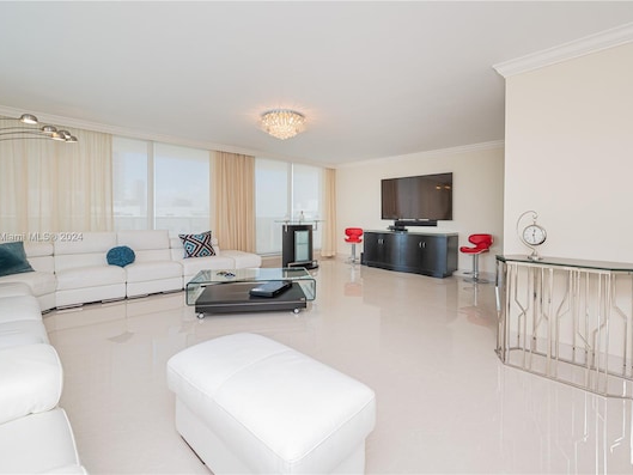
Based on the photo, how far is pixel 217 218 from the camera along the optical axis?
19.6 ft

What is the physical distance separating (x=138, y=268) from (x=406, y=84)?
152 inches

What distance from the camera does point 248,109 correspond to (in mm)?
3935

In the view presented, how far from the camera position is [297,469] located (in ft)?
3.18

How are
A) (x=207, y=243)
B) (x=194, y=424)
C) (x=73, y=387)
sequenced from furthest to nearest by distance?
(x=207, y=243) > (x=73, y=387) > (x=194, y=424)

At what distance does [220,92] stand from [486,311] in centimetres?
385

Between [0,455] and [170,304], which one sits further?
[170,304]

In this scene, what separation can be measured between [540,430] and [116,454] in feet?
6.79

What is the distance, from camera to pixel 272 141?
563cm

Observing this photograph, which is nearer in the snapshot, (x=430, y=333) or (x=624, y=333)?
(x=624, y=333)

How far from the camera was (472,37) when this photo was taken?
239cm

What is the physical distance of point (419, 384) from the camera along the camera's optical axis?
6.84 ft

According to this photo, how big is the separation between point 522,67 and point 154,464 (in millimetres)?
3692

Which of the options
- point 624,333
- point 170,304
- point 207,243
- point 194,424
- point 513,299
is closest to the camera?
point 194,424

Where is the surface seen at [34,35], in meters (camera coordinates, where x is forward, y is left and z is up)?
(2.36, 2.10, 1.51)

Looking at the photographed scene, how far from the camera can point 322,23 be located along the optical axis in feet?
7.27

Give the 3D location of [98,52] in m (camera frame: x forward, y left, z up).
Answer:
(2.59, 1.77, 1.51)

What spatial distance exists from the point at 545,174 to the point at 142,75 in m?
3.70

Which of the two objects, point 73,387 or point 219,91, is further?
point 219,91

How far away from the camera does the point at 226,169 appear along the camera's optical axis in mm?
6066

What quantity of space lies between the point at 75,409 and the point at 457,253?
592 cm

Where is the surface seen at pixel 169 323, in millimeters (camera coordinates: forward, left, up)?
(3199, 1478, -863)

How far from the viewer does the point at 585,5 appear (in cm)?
204
